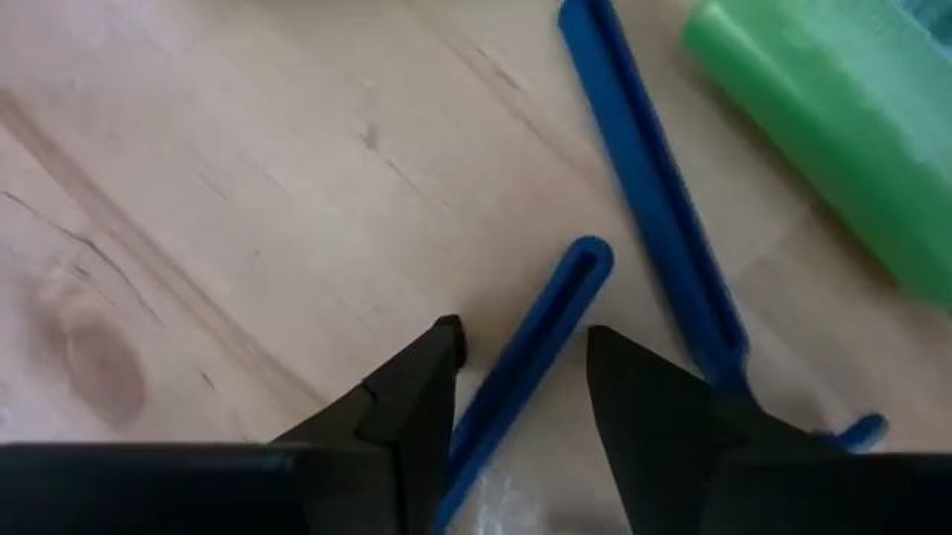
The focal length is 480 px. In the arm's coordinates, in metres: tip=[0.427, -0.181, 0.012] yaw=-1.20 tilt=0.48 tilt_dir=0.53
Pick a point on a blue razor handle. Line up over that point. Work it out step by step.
Blue razor handle: at (543, 318)
Where the gripper would land: (522, 356)
Offset right in the picture ≈ 0.005 m
Offset up in the picture ≈ 0.009 m
Picture right, in the arm's axes = (cos(yaw), sin(yaw)) = (cos(-1.20), sin(-1.20)) = (0.362, -0.932)
Picture up, in the arm's axes = (-sin(yaw), cos(yaw)) = (0.932, 0.362)
Move = offset right × picture right + offset up × picture up = 0.005 × (0.362, -0.932) + 0.009 × (0.932, 0.362) = (0.010, -0.001) m
Goal = tip + move = (0.427, -0.181) + (0.010, -0.001) = (0.437, -0.182) m
Length of the move = √(0.010² + (-0.001)²) = 0.010 m
Lined up before the move (within 0.02 m)? 0.010 < 0.02, so yes
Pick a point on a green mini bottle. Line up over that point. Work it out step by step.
Green mini bottle: at (833, 119)
Where the gripper would land: (522, 356)
Offset right in the picture ≈ 0.057 m
Offset up in the picture ≈ 0.044 m
Picture right, in the arm's axes = (cos(yaw), sin(yaw)) = (cos(-1.20), sin(-1.20)) = (0.362, -0.932)
Picture up, in the arm's axes = (-sin(yaw), cos(yaw)) = (0.932, 0.362)
Move = offset right × picture right + offset up × picture up = 0.057 × (0.362, -0.932) + 0.044 × (0.932, 0.362) = (0.062, -0.037) m
Goal = tip + move = (0.427, -0.181) + (0.062, -0.037) = (0.489, -0.218) m
Length of the move = √(0.062² + (-0.037)²) = 0.072 m
Lined up before the move (within 0.02 m)? 0.072 ≥ 0.02, so no
